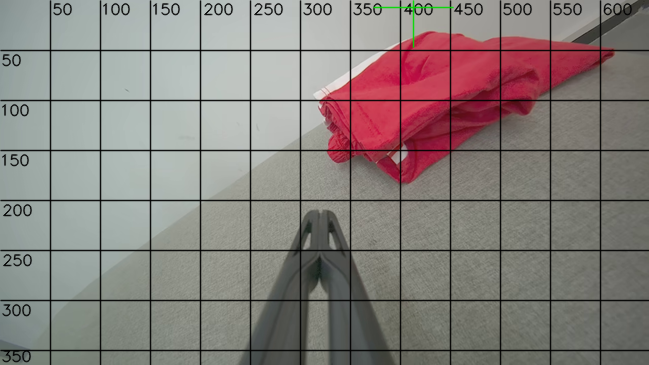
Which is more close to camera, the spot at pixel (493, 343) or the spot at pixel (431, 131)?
spot at pixel (493, 343)
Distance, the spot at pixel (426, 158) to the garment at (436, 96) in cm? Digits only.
5.0
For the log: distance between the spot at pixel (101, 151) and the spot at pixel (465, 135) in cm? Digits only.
78.4
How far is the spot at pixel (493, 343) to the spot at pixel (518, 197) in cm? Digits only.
8.9
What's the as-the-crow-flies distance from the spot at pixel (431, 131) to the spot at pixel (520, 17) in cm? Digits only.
73.7
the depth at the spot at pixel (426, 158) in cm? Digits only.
20.1
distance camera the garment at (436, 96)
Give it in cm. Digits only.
17.3
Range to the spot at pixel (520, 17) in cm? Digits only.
63.4
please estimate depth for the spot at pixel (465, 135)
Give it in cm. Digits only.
20.3
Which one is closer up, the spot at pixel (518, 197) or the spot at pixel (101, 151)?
spot at pixel (518, 197)
